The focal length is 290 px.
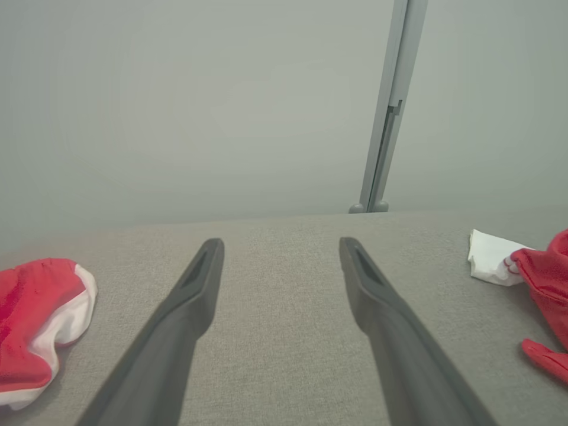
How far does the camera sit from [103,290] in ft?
1.017

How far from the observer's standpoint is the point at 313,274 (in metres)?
0.332

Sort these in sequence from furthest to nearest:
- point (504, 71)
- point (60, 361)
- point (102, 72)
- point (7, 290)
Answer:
1. point (504, 71)
2. point (102, 72)
3. point (7, 290)
4. point (60, 361)

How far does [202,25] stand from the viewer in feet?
1.728

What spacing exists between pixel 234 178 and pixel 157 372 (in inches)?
25.29

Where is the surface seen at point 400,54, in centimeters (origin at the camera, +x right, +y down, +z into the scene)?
(25.2, -34.4, 62.5)

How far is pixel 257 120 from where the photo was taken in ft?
2.073

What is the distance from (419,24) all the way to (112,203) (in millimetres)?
769

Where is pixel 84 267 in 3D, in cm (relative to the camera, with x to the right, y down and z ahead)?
(-23.5, 6.5, 34.7)

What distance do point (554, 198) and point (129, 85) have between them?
3.940 ft

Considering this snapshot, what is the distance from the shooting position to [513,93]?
2.295ft

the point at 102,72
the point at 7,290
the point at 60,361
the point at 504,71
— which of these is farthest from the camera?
the point at 504,71

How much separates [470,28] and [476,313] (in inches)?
25.00

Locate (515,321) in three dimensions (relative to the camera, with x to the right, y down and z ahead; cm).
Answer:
(22.2, 10.4, 27.7)

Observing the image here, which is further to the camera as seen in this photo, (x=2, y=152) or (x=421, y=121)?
(x=421, y=121)

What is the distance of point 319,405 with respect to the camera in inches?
8.37

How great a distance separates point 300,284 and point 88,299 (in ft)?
0.676

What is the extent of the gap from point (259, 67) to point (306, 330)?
510 mm

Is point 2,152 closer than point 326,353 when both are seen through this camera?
No

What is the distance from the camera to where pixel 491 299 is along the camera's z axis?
0.303 m

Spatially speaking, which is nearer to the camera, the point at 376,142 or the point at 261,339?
the point at 261,339

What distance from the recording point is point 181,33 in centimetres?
52.7

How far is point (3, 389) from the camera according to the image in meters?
0.184
